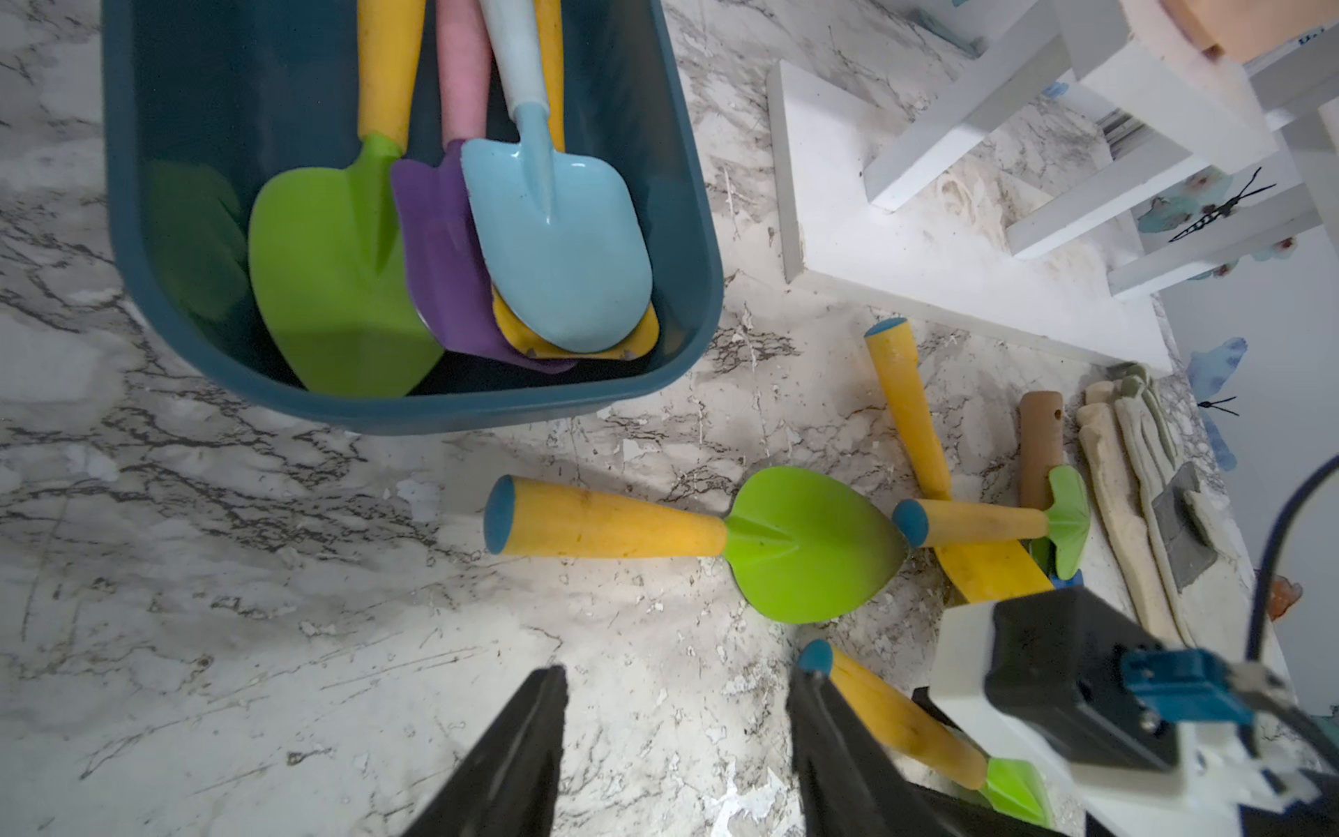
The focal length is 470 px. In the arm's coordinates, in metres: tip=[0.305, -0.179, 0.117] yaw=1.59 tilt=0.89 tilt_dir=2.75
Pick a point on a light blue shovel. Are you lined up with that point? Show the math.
Light blue shovel: pixel (555, 219)
Spot straight below the gripper: (557, 647)
Offset right in the image ~ -0.022 m
Offset up in the image ~ 0.159 m
Image right, in the arm's axes = (cos(yaw), sin(yaw)) = (cos(1.59), sin(1.59)) = (-0.019, 1.000)
Image up, in the arm's axes = (-sin(yaw), cos(yaw)) = (-1.000, -0.019)
Move = offset right * image right + offset up * image up = -0.022 * (-0.019, 1.000) + 0.159 * (-1.000, -0.019) = (-0.159, -0.025) m
Goal = tip + move = (0.305, -0.179) + (-0.159, -0.025) = (0.146, -0.204) m
Distance to move = sqrt((-0.159)**2 + (-0.025)**2) = 0.161 m
Lined up (within 0.02 m)? 0.161 >= 0.02, so no
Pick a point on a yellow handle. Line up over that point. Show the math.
Yellow handle: pixel (392, 97)
Spot straight below the gripper: (557, 647)
Offset right in the image ~ -0.088 m
Offset up in the image ~ 0.196 m
Image right, in the arm's axes = (cos(yaw), sin(yaw)) = (cos(1.59), sin(1.59)) = (-0.019, 1.000)
Image up, in the arm's axes = (-sin(yaw), cos(yaw)) = (-1.000, -0.019)
Move = offset right * image right + offset up * image up = -0.088 * (-0.019, 1.000) + 0.196 * (-1.000, -0.019) = (-0.194, -0.092) m
Goal = tip + move = (0.305, -0.179) + (-0.194, -0.092) = (0.111, -0.271) m
Distance to move = sqrt((-0.194)**2 + (-0.092)**2) = 0.215 m
Already lined up (within 0.02 m)? 0.215 >= 0.02, so no
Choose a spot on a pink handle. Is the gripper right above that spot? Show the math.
Pink handle: pixel (462, 36)
Spot straight below the gripper: (557, 647)
Offset right in the image ~ -0.068 m
Offset up in the image ~ 0.231 m
Image right, in the arm's axes = (cos(yaw), sin(yaw)) = (cos(1.59), sin(1.59)) = (-0.019, 1.000)
Image up, in the arm's axes = (-sin(yaw), cos(yaw)) = (-1.000, -0.019)
Move = offset right * image right + offset up * image up = -0.068 * (-0.019, 1.000) + 0.231 * (-1.000, -0.019) = (-0.230, -0.072) m
Goal = tip + move = (0.305, -0.179) + (-0.230, -0.072) = (0.075, -0.251) m
Distance to move = sqrt((-0.230)**2 + (-0.072)**2) = 0.241 m
Lined up (within 0.02 m)? 0.241 >= 0.02, so no
